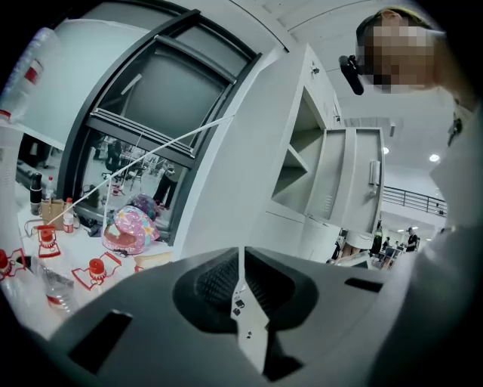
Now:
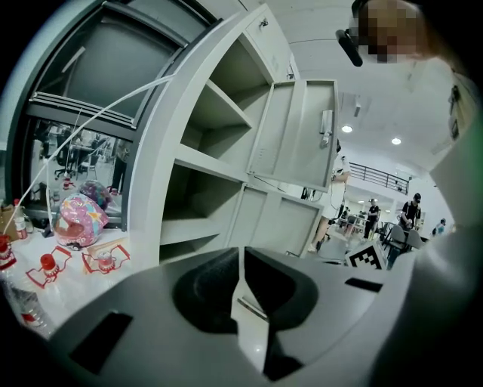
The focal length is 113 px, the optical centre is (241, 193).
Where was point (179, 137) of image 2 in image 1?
[270, 195]
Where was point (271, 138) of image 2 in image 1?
[327, 185]
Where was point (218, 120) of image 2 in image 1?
hidden
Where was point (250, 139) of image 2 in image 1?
[306, 183]
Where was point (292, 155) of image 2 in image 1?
[346, 203]
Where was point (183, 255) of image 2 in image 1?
hidden
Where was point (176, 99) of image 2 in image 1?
[263, 158]
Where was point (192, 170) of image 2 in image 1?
hidden
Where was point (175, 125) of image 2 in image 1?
[269, 185]
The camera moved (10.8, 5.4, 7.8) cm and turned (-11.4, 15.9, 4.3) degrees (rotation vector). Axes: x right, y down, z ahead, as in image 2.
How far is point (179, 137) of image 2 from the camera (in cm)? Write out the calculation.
In image 1: (270, 195)
Lens distortion: too large to triangulate
Depth by eye ≈ 18.4 cm
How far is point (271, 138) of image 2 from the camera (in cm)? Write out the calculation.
In image 1: (327, 185)
Lens distortion: too large to triangulate
Depth by eye ≈ 36.0 cm
